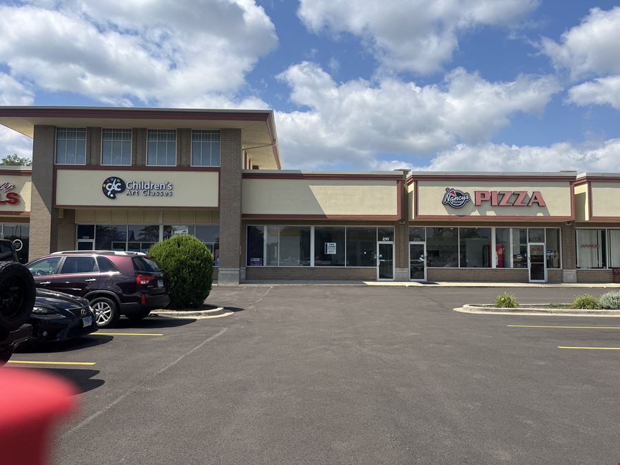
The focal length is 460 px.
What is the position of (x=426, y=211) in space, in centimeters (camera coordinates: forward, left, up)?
(2542, -646, 115)

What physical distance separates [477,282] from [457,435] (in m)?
23.3

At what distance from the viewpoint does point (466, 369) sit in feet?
23.6

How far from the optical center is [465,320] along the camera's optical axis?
12523mm

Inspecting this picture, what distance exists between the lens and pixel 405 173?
2908 centimetres

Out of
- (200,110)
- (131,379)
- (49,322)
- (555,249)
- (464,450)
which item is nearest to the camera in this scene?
(464,450)

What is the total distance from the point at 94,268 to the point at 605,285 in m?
25.8

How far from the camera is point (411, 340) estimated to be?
948 centimetres

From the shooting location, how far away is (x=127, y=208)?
24359mm

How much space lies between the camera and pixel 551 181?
84.4 ft

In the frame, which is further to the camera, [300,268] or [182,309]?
[300,268]

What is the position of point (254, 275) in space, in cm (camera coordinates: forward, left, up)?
(2611, 317, -248)

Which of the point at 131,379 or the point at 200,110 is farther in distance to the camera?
the point at 200,110

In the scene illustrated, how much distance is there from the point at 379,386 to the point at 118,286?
7.17 metres

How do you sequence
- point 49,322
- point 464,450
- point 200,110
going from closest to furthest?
point 464,450
point 49,322
point 200,110

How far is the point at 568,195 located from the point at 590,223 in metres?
2.91

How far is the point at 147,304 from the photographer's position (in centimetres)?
1088

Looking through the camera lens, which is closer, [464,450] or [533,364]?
[464,450]

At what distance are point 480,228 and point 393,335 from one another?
18853 mm

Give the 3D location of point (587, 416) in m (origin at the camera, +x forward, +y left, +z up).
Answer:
(5.18, -3.15, -2.08)

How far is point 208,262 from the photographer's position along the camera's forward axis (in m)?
14.2

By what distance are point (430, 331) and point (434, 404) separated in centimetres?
524

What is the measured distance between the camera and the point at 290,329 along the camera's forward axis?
1074 centimetres
